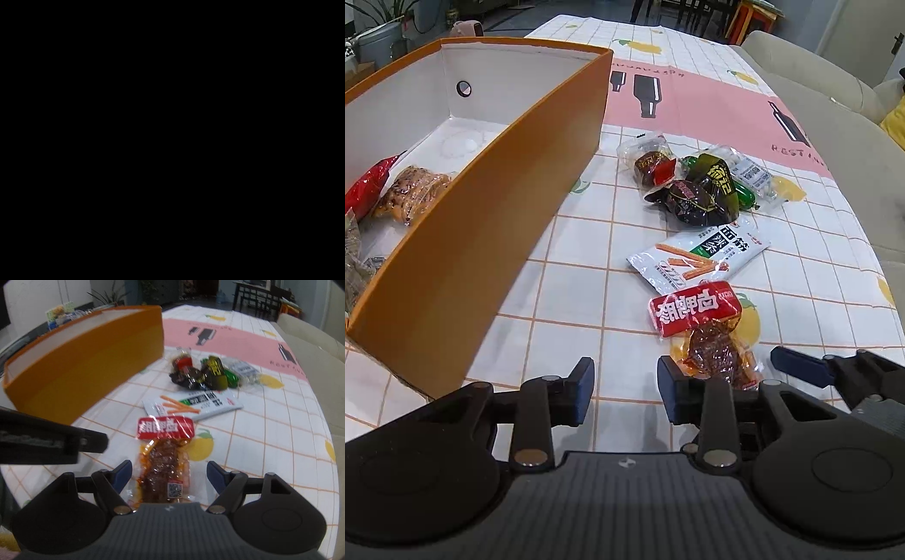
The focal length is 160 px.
Does the red-topped meat snack near column 165, row 458 appear closer to the camera than pixel column 249, row 302 in this picture? Yes or no?
yes
Does pixel column 193, row 368 appear closer to the camera than pixel column 78, row 379 in this picture? Yes or no?
no
Does pixel column 161, row 383 appear closer to the camera than pixel column 235, row 475 in this picture? Yes or no?
no
Does pixel column 272, row 428 appear closer to the camera than pixel column 291, row 378 in this picture? Yes or no?
yes
What's the length of the vector from the red-topped meat snack near column 165, row 458 to pixel column 272, row 428?
0.166 metres
Pixel column 78, row 379 is how far from pixel column 249, row 302?
4.827 metres
What distance separates pixel column 193, row 368 from pixel column 161, row 383?
0.063 metres
